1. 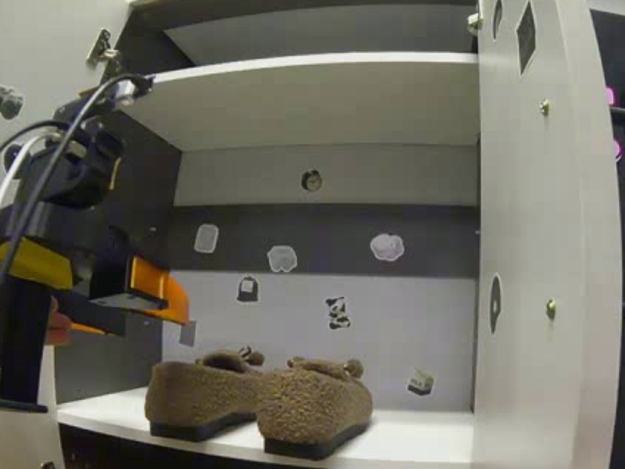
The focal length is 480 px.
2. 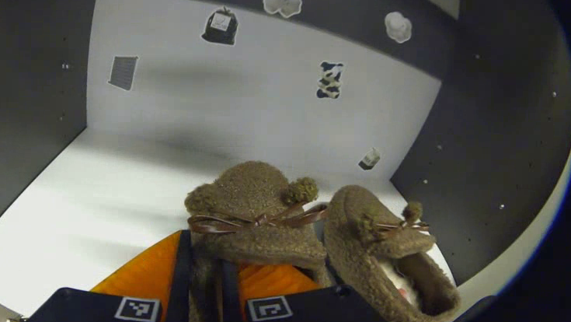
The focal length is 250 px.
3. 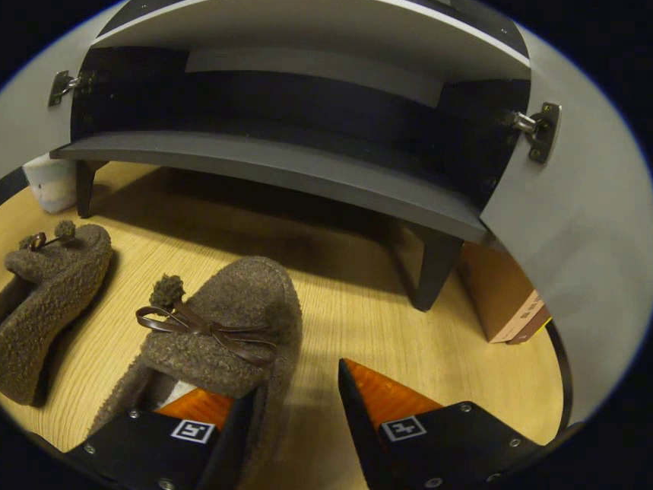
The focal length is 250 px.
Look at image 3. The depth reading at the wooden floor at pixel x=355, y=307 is 22.2 centimeters.
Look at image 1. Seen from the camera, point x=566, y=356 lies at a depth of 13.8 centimeters.
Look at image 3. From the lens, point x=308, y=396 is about 14.1 centimeters away.
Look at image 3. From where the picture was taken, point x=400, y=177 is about 21.8 centimeters away.
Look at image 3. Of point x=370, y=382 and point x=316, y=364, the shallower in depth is point x=370, y=382.
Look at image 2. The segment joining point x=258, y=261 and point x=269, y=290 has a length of 2.0 centimeters.
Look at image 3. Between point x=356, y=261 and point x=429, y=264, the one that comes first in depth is point x=429, y=264.
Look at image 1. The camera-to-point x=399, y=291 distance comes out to 69.8 centimeters.
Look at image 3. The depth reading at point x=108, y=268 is 16.4 centimeters.
